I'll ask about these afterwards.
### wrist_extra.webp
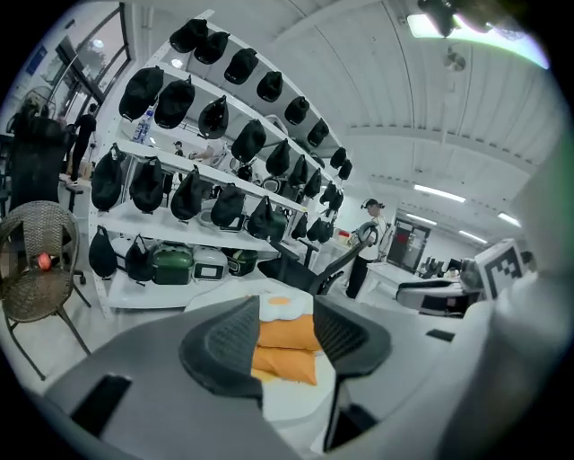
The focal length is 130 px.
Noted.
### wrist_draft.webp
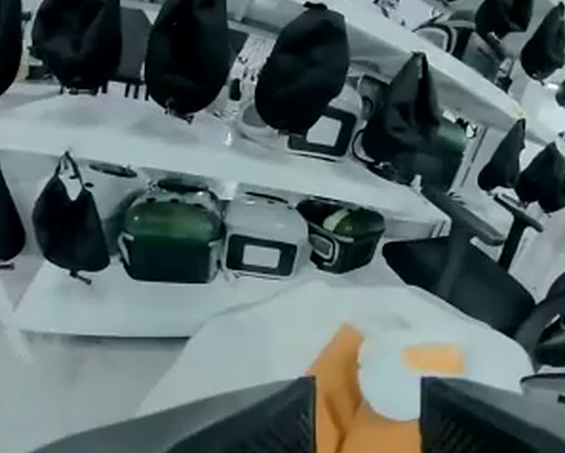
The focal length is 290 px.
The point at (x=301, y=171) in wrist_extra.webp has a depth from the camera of 0.983 meters.
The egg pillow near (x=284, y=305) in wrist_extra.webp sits 0.629 meters from the camera.
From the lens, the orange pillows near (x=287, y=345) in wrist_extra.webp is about 0.520 meters away.
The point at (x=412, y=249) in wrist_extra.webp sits 4.222 meters from the camera.
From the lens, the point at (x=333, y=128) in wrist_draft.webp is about 0.831 meters away.
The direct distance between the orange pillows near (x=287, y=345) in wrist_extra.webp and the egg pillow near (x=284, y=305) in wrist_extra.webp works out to 0.196 meters.
